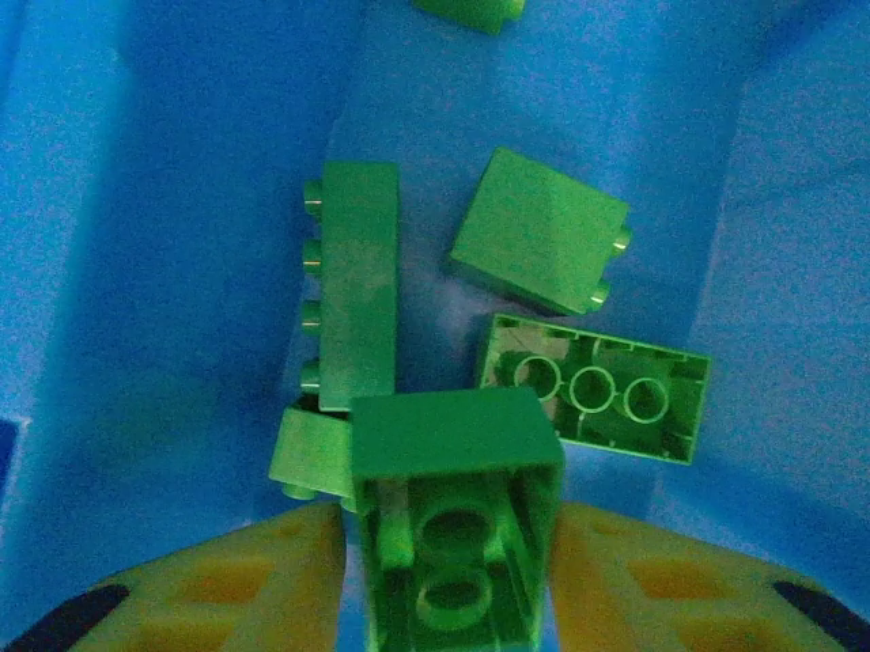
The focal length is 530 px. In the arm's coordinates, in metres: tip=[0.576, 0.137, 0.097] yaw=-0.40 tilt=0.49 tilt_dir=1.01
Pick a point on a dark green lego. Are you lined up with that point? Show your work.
Dark green lego: at (620, 394)
Where the gripper would land: (444, 528)
Offset right in the picture ~ 0.055 m
Offset up in the picture ~ 0.018 m
Picture right, in the arm's axes = (cos(yaw), sin(yaw)) = (cos(-0.40), sin(-0.40)) = (0.921, -0.389)
Picture up, in the arm's axes = (-sin(yaw), cos(yaw)) = (0.389, 0.921)
Move = offset right * picture right + offset up * picture up = 0.055 * (0.921, -0.389) + 0.018 * (0.389, 0.921) = (0.058, -0.005) m
Goal = tip + move = (0.576, 0.137) + (0.058, -0.005) = (0.634, 0.132) m
Distance to move = sqrt(0.058**2 + (-0.005)**2) = 0.058 m
Lined up (within 0.02 m)? 0.058 >= 0.02, so no
